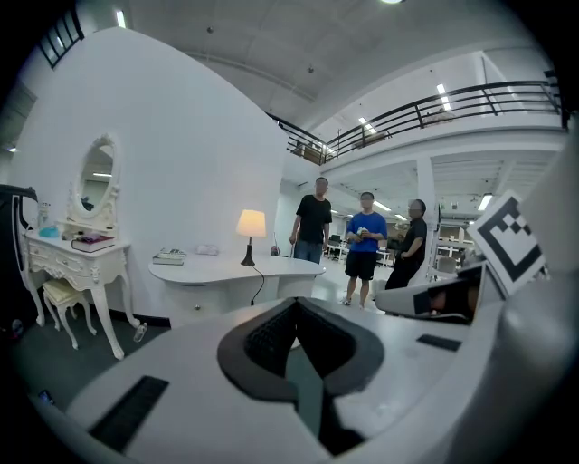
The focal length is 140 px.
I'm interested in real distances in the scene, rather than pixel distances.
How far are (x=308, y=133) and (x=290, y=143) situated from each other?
2.232 ft

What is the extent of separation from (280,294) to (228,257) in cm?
49.1

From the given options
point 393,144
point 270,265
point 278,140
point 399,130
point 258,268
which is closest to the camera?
point 258,268

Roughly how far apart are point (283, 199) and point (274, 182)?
3128 millimetres

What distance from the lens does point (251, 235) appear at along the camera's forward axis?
822mm

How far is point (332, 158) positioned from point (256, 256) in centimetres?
360.4

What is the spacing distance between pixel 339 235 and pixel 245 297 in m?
5.686

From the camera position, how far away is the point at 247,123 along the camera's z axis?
1.091 meters

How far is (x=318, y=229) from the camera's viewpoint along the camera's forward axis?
5.807 feet

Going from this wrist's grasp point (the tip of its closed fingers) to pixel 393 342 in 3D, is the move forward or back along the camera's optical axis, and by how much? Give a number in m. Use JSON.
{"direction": "back", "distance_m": 0.068}

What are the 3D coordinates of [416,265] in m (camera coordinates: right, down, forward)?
(1.543, 0.414, 1.315)

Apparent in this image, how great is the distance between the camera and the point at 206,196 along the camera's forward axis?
100.5 centimetres

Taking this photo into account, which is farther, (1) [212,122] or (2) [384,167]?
(2) [384,167]

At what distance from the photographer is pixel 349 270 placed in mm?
1812

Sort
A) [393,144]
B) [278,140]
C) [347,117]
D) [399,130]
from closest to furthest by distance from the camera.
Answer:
[278,140], [393,144], [399,130], [347,117]

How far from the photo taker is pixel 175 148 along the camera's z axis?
824mm

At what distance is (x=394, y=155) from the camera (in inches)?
72.05

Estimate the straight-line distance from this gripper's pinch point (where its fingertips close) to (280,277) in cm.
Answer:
96.7

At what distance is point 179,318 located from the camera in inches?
21.48

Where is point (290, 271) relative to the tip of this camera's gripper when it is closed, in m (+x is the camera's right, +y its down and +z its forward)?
(-0.012, 0.215, 0.788)

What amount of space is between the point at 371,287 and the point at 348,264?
1.649m

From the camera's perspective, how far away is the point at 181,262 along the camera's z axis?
2.123 feet

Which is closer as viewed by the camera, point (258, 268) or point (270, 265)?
point (258, 268)

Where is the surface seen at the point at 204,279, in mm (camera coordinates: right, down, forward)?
(-406, 223, 553)

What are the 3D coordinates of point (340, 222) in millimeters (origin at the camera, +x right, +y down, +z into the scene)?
(2279, -423, 6131)

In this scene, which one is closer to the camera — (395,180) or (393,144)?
(393,144)

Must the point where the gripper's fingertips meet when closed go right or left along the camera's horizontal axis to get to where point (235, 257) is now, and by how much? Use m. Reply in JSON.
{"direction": "left", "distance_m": 0.446}
